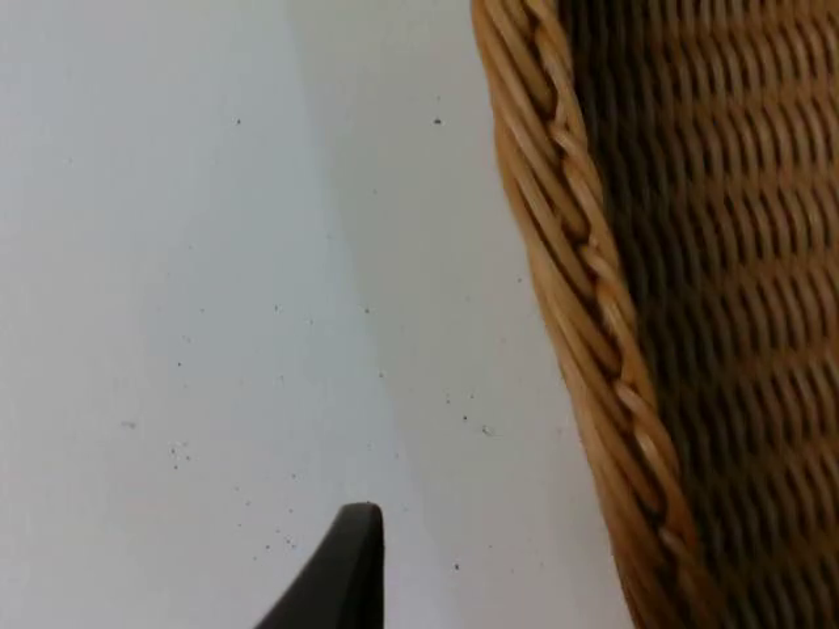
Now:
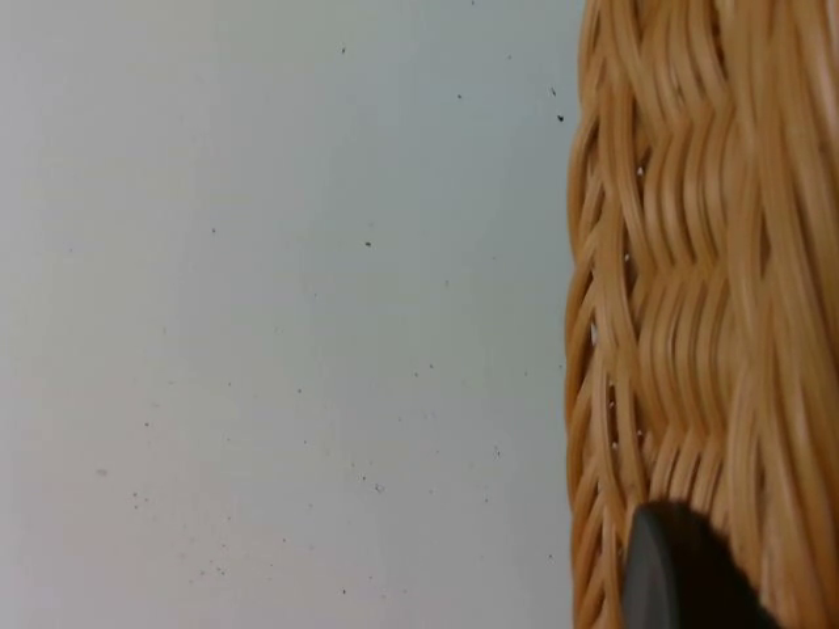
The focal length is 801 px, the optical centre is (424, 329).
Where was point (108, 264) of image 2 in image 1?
[119, 164]
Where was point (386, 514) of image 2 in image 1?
[505, 454]
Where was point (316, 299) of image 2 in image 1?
[382, 184]
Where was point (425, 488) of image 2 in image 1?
[556, 417]
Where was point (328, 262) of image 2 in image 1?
[392, 136]
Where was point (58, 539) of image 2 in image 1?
[87, 501]
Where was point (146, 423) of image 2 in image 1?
[182, 354]
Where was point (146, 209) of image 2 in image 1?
[159, 94]
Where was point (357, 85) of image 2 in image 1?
out of view
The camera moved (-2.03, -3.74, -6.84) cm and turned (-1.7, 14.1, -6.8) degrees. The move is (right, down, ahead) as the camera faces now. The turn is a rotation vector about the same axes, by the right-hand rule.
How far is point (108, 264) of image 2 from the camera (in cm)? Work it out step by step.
In image 1: (119, 164)
Lens distortion: small
Corrected for the turn = (119, 164) rotated by (1.7, -14.1, 6.8) degrees = (-111, 62)
Disparity in x = -111 − 108 = -219 px
Pixels from centre = -111 − 424 = -535 px
Depth = (focal length × move right − pixels from centre × move ahead) ÷ disparity = (801 × (-2.03) − (-535) × (-6.84)) ÷ (-219) = (-1626.03 − 3659.4) ÷ (-219) = -5285.43 ÷ (-219) = 24.1 cm
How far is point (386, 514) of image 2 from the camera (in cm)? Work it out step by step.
In image 1: (505, 454)
Lens distortion: small
Corrected for the turn = (505, 454) rotated by (1.7, -14.1, 6.8) degrees = (293, 428)
Disparity in x = 293 − 386 = -93 px
Pixels from centre = 293 − 424 = -131 px
Depth = (focal length × move right − pixels from centre × move ahead) ÷ disparity = (801 × (-2.03) − (-131) × (-6.84)) ÷ (-93) = (-1626.03 − 896.04) ÷ (-93) = -2522.07 ÷ (-93) = 27.1 cm
